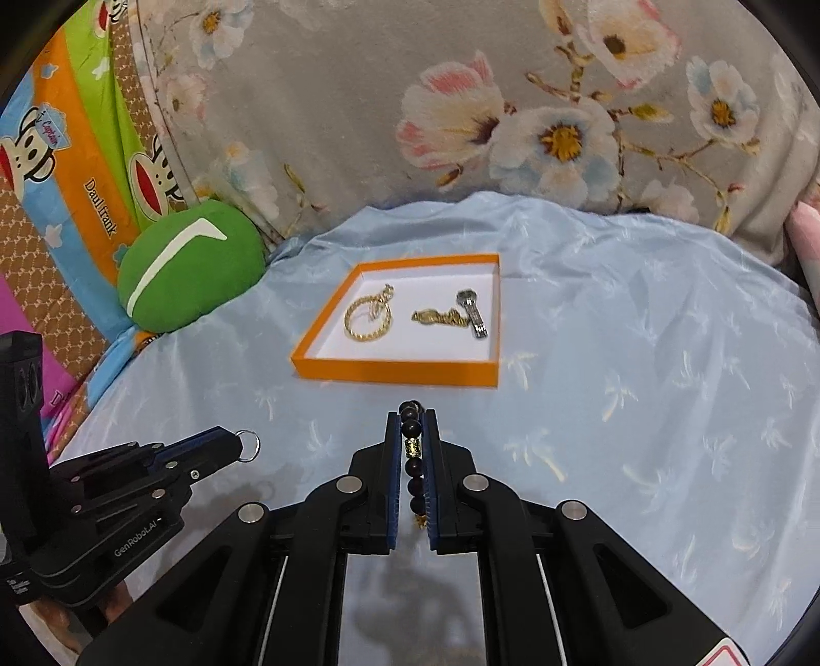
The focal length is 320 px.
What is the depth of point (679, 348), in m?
0.24
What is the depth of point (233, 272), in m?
0.55
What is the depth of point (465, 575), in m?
0.16
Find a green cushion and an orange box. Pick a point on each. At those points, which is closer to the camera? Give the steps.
Green cushion: at (195, 259), depth: about 51.1 cm
Orange box: at (436, 283), depth: about 42.8 cm
Depths: 42.8 < 51.1
Answer: orange box
